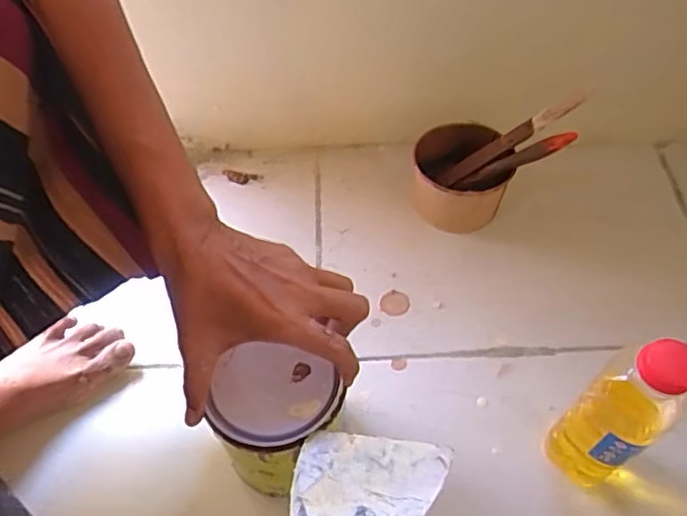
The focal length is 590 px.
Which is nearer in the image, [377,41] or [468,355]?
[468,355]

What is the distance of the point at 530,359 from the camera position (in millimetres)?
550

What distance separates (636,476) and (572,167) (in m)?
0.341

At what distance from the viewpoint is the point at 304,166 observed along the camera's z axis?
70.1 centimetres

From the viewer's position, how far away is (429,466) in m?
0.350

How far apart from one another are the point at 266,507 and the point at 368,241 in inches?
11.11

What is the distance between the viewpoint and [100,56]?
31.7 cm

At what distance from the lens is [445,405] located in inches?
20.86

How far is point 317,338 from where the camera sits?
373 millimetres

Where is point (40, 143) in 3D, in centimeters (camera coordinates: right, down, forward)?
(-17.7, -6.7, 34.5)

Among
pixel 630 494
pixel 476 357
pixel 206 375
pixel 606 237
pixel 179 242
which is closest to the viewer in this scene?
pixel 179 242

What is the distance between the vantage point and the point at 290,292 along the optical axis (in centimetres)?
37.2

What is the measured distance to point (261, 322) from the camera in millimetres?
366

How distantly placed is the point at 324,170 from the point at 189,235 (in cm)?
35.9

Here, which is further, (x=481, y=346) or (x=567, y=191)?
(x=567, y=191)

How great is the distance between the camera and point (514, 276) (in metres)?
0.602

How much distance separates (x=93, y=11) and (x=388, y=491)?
30.9 cm

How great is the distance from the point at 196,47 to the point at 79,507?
1.494 feet

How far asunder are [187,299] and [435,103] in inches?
16.82

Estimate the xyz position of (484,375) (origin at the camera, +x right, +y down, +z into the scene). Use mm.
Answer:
(130, 108, 545)

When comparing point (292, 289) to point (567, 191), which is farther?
point (567, 191)

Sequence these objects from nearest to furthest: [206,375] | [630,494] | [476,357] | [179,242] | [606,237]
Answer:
[179,242] < [206,375] < [630,494] < [476,357] < [606,237]

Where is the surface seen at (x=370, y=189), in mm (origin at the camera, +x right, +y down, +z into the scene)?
(32, -79, 681)
